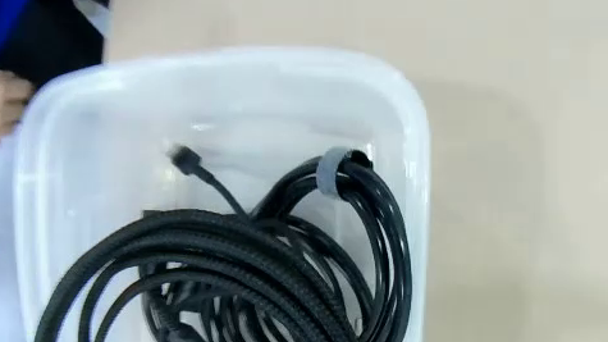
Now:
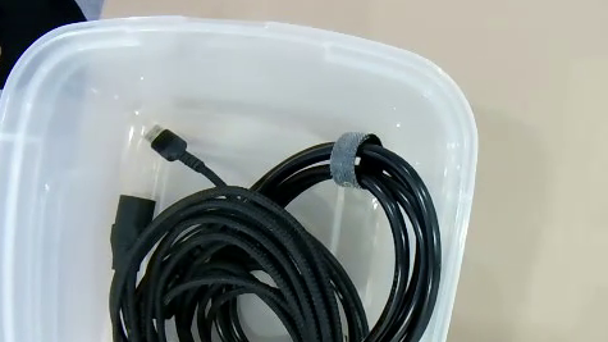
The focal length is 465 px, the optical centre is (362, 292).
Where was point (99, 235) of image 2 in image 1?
hidden
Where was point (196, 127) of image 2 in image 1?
[211, 140]
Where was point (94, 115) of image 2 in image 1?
[109, 143]
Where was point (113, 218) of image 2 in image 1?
hidden
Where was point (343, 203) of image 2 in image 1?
hidden
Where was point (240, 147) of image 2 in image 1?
[248, 156]
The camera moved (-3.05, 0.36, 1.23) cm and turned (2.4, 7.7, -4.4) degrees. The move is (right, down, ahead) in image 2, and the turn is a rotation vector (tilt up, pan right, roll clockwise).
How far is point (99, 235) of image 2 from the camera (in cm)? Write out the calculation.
Same point in image 1: hidden, so can't triangulate
Depth ~ 25.3 cm
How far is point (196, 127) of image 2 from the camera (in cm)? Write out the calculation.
Same point in image 1: (211, 140)
Lens distortion: too large to triangulate
Depth ~ 25.2 cm
